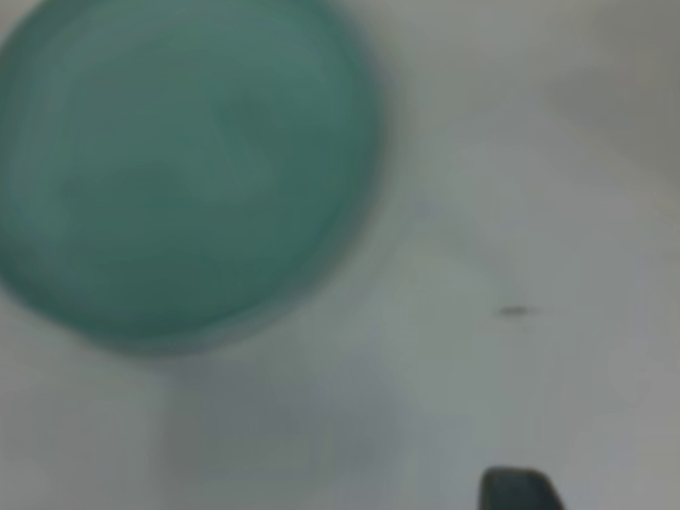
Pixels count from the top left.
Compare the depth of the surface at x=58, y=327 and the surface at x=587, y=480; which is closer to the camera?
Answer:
the surface at x=587, y=480
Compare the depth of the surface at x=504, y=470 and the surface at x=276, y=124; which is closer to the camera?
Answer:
the surface at x=504, y=470
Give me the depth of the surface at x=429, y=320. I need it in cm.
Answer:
42.3 centimetres
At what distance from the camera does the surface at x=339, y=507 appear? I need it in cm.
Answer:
40.1 centimetres
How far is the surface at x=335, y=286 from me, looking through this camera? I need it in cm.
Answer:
43.8 centimetres
